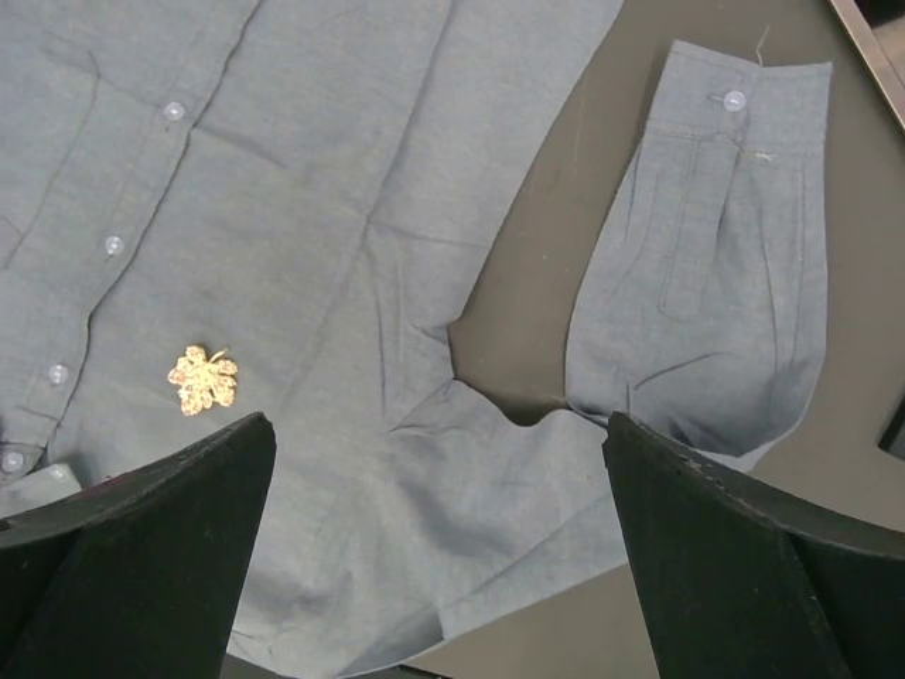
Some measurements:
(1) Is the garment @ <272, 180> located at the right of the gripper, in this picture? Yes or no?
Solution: no
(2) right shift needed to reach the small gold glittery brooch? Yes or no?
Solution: no
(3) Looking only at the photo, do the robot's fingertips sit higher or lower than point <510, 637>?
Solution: higher
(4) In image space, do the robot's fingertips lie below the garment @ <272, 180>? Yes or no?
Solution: yes
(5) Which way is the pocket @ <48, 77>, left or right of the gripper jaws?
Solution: left
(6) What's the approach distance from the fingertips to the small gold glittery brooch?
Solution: approx. 11.6 cm
